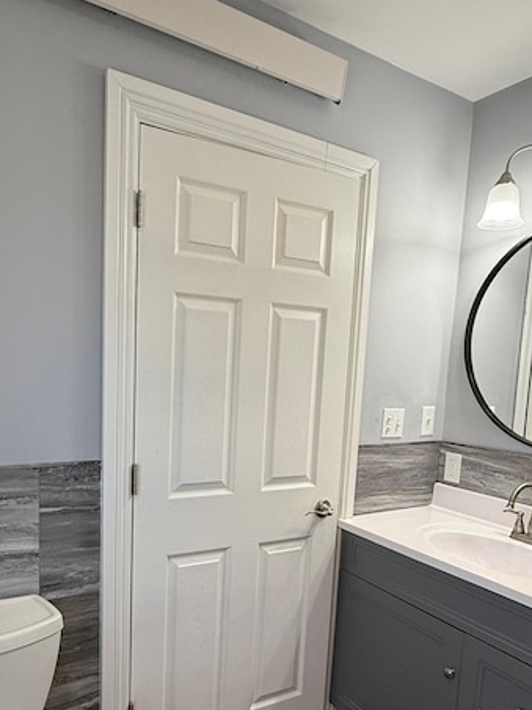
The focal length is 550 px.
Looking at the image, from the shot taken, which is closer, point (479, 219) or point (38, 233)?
point (38, 233)

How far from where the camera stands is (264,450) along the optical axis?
1803 millimetres

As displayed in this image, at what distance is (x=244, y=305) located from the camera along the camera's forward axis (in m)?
1.75

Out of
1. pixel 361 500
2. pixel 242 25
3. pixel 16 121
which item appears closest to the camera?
pixel 16 121

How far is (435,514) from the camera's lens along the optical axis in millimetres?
2196

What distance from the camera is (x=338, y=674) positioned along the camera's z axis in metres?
1.96

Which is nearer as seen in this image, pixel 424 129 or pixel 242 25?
pixel 242 25

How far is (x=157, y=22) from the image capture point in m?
1.57

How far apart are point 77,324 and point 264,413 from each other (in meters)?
0.65

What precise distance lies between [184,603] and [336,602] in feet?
2.18

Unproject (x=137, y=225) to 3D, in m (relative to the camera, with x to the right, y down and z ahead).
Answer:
(-0.36, -0.34, 1.56)

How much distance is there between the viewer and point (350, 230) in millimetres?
2015

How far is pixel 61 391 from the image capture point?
1458mm

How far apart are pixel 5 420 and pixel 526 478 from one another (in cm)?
178

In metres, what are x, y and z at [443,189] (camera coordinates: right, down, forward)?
(0.69, -0.62, 2.32)

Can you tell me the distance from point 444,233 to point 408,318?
0.39m

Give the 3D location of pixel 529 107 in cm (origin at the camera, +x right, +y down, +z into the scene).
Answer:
(95, -86, 221)

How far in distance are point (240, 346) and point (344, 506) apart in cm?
75

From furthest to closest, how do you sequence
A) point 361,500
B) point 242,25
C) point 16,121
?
point 361,500 > point 242,25 > point 16,121

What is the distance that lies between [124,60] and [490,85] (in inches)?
56.0

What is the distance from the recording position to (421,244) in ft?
7.41

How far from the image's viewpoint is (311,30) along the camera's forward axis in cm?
195
